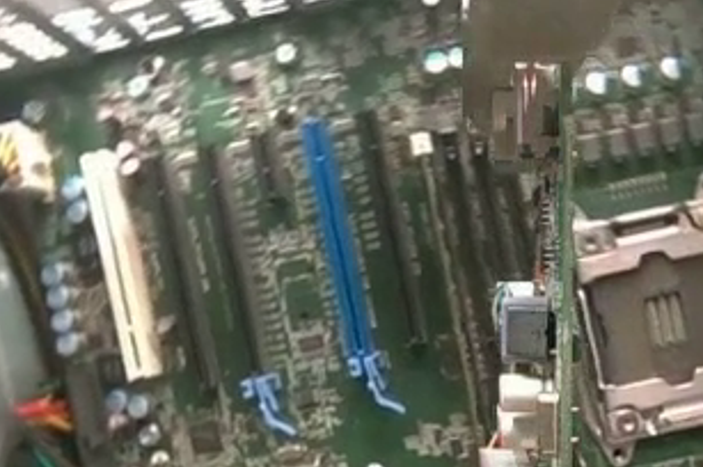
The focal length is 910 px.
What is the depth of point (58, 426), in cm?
31.8
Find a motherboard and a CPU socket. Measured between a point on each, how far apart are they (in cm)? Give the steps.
Motherboard: pixel (289, 262), depth ≈ 34.6 cm
CPU socket: pixel (676, 326), depth ≈ 34.4 cm
Offset in the image plane ≈ 15.0 cm
Depth offset = 34.6 − 34.4 = 0.2 cm
Straight-line distance = √(offset in the image plane² + depth offset²) = √(15.0² + 0.2²) = 15.0 cm
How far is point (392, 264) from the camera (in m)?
0.34
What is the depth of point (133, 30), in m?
0.33
